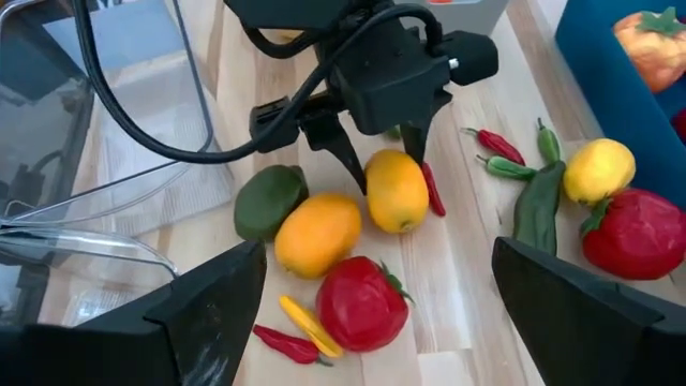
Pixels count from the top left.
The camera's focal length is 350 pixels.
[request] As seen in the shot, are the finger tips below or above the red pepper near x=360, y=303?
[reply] above
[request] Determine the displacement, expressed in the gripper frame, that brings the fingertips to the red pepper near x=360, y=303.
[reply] left: 0.1 in, down: 3.7 in and forward: 3.9 in
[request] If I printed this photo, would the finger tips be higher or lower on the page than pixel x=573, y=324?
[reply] higher
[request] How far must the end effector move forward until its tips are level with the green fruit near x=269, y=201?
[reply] 6.8 in
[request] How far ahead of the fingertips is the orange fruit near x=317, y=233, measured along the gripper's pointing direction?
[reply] 5.7 in
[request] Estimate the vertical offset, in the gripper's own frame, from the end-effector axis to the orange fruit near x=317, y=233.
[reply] down: 2.6 in
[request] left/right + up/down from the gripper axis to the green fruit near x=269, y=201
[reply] left: 3.0 in and down: 2.0 in
